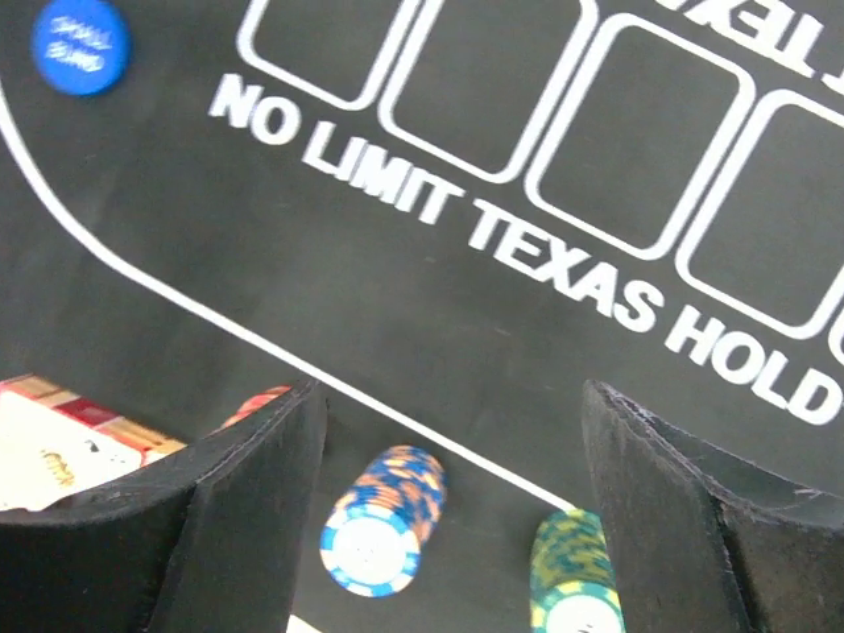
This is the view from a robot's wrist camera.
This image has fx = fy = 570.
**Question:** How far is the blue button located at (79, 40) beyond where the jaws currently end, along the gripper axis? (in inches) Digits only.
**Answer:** 8.6

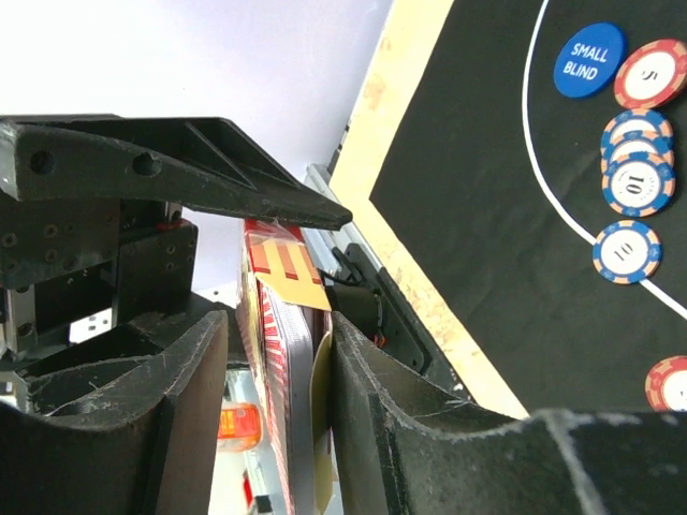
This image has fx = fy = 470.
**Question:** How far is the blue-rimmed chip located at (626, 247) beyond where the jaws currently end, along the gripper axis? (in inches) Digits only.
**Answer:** 4.8

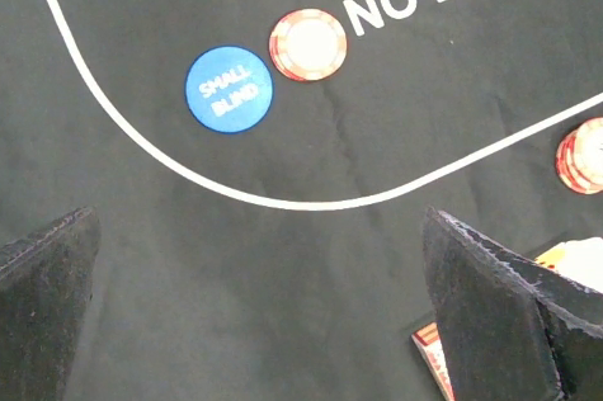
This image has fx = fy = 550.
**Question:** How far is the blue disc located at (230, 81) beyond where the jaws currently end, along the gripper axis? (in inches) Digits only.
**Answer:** 5.7

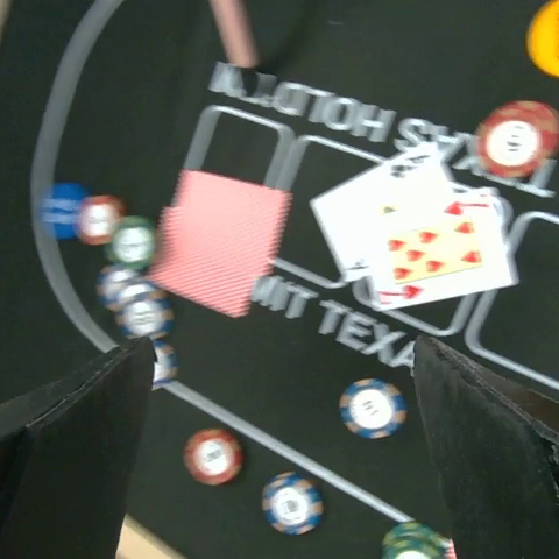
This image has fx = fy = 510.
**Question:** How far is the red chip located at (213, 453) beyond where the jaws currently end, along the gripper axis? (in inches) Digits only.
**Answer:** 3.4

